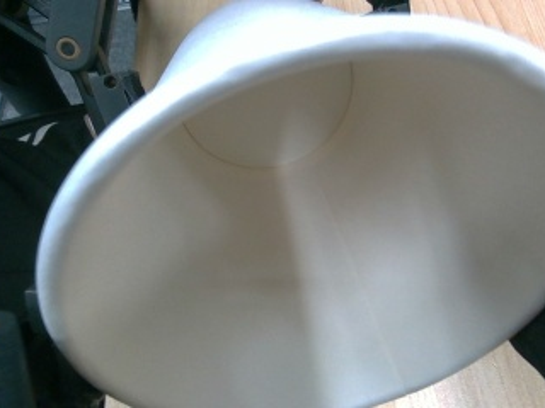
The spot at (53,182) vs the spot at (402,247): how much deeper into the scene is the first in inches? 6.8 inches.
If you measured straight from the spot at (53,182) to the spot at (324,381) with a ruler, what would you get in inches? 9.9 inches.
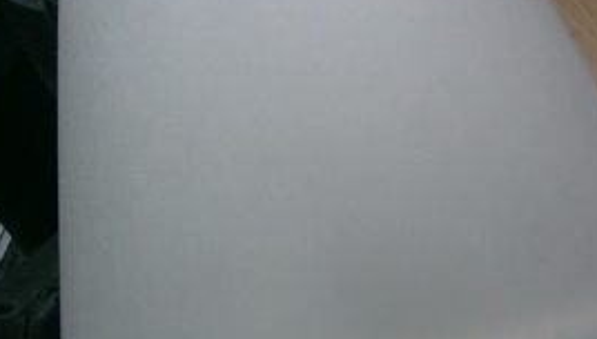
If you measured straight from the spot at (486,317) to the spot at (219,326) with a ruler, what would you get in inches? 1.3 inches.
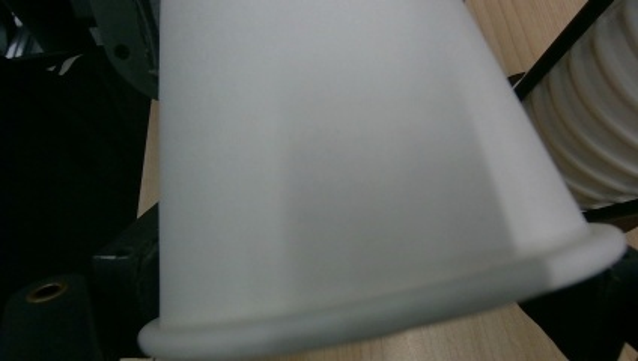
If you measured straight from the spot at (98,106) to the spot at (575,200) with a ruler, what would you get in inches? 12.1 inches.
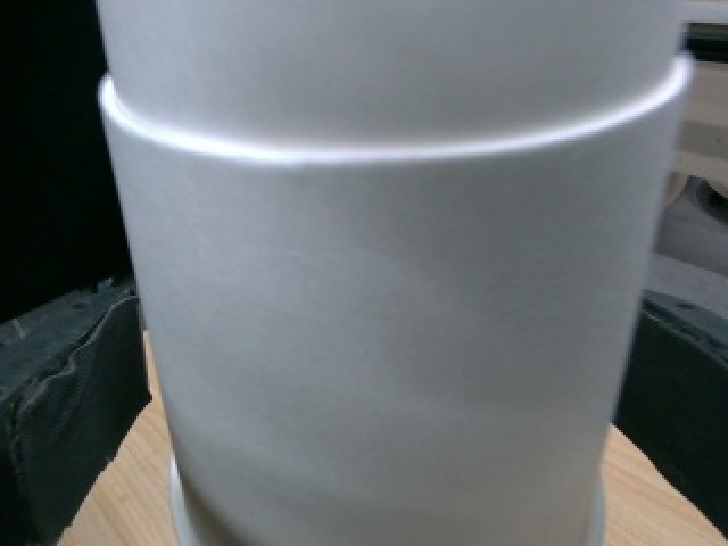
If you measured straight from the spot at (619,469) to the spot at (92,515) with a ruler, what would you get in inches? 15.2 inches.
